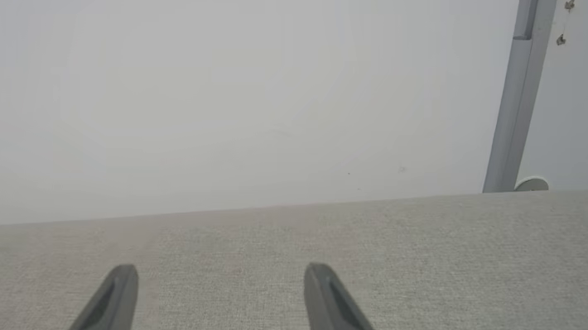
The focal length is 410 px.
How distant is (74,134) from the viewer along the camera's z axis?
50.8 centimetres

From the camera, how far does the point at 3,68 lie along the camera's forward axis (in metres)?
0.465

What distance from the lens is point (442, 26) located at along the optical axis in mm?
497

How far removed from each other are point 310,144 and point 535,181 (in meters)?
0.340

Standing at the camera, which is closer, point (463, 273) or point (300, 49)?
point (463, 273)

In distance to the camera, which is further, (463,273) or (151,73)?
(151,73)

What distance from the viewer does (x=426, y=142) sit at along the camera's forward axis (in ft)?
1.820

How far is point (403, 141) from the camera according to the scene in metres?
0.551

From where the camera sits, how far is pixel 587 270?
0.959ft

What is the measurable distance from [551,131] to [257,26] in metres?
0.419

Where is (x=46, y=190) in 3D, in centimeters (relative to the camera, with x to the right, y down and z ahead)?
(-35.5, 3.5, 53.9)

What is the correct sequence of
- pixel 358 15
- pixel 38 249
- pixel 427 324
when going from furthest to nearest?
pixel 358 15 → pixel 38 249 → pixel 427 324

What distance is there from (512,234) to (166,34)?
39.2cm

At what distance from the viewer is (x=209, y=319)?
0.248 m

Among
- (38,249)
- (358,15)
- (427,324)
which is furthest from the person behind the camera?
(358,15)

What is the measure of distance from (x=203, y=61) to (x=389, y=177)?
0.281 m

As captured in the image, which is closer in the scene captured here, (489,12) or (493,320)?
(493,320)

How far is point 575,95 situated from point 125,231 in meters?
0.581

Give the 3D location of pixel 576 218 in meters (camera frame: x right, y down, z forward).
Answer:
(0.215, 0.043, 0.356)

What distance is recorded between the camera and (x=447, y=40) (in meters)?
0.504

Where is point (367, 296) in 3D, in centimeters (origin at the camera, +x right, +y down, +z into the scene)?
(4.6, 8.3, 26.6)

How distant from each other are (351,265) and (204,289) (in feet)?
0.343

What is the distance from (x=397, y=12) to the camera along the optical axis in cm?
48.7
